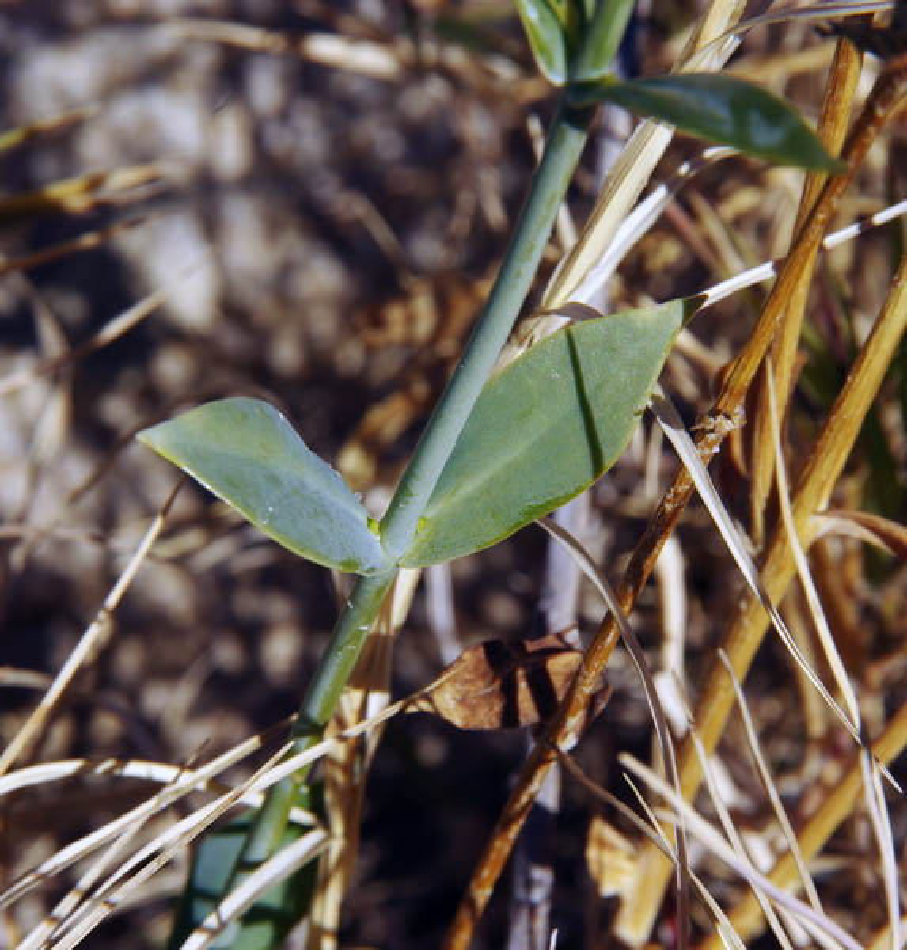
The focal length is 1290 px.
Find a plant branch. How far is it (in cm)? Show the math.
Location: (431, 464)
Endpoints: (235, 882), (583, 110)
Apparent size = √((583 - 235)² + (882 - 110)²) = 847 px
Real size ≈ 7.0 cm
Depth = focal length · real size / apparent size = 1290 · 7.0 / 847 = 10.7 cm
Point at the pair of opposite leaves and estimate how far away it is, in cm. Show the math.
Location: (481, 472)
Endpoints: (225, 501), (648, 396)
Apparent size = √((648 - 225)² + (501 - 396)²) = 436 px
Real size ≈ 3.7 cm
Depth = focal length · real size / apparent size = 1290 · 3.7 / 436 = 10.9 cm
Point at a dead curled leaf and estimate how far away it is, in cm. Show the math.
Location: (502, 683)
Endpoints: (410, 710), (581, 661)
Apparent size = √((581 - 410)² + (710 - 661)²) = 178 px
Real size ≈ 1.8 cm
Depth = focal length · real size / apparent size = 1290 · 1.8 / 178 = 13.0 cm
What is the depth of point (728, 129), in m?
0.089
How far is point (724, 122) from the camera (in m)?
0.090
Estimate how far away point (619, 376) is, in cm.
10.8
